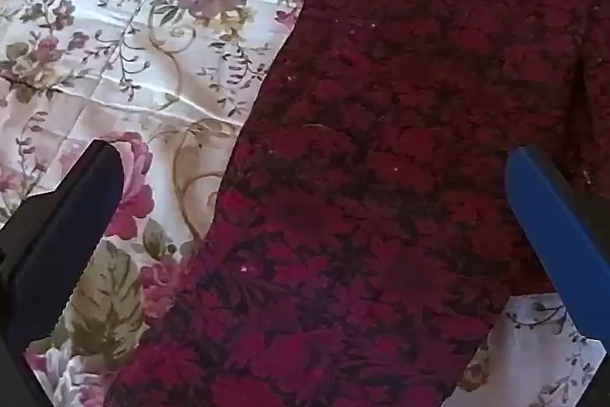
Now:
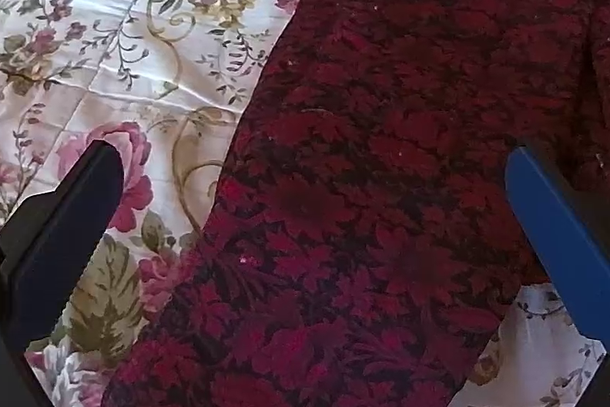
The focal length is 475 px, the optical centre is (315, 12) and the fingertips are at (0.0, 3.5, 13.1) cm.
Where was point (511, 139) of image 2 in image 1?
[504, 155]
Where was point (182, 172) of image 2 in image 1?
[183, 182]
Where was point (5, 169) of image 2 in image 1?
[8, 176]
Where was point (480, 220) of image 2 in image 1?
[472, 232]
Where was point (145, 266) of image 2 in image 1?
[146, 273]
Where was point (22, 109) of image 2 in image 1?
[25, 116]
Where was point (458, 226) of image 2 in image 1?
[451, 238]
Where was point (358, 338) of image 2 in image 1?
[354, 344]
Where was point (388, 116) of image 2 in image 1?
[385, 131]
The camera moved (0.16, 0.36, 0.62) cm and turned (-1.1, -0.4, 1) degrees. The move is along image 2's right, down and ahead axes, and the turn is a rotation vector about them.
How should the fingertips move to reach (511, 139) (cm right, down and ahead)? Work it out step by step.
Same point in image 1: (504, 155)
Lens distortion: too large to triangulate
Depth ≈ 18.7 cm
Right of the camera ≈ 8.4 cm
Down from the camera ≈ 5.5 cm
From the fingertips = (right, down, depth) − fingertips = (8.4, 5.5, 18.7) − (0.0, 3.5, 13.1) = (8.4, 2.0, 5.6) cm
Is that point where the fingertips would close? no
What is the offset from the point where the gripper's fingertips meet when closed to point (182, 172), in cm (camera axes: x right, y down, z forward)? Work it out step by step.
Same point in image 1: (183, 182)
Lens distortion: too large to triangulate
Depth ≈ 19.9 cm
Right of the camera ≈ -5.9 cm
Down from the camera ≈ 7.2 cm
From the fingertips = (right, down, depth) − fingertips = (-5.9, 7.2, 19.9) − (0.0, 3.5, 13.1) = (-5.9, 3.7, 6.8) cm
Is that point where the fingertips would close? no
